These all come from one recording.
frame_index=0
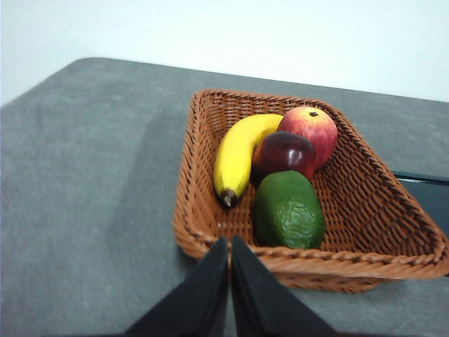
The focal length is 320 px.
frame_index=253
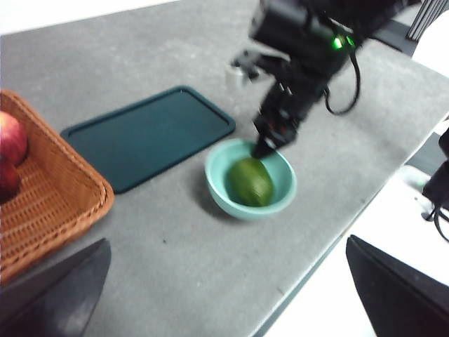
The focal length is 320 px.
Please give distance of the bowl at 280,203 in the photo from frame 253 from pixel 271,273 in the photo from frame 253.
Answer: 9.1cm
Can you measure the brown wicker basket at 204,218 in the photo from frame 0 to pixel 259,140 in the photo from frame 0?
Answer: 14.1cm
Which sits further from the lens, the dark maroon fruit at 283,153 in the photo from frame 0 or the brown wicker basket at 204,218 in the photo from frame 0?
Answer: the dark maroon fruit
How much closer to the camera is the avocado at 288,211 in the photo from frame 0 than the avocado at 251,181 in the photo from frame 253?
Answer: 20.5cm
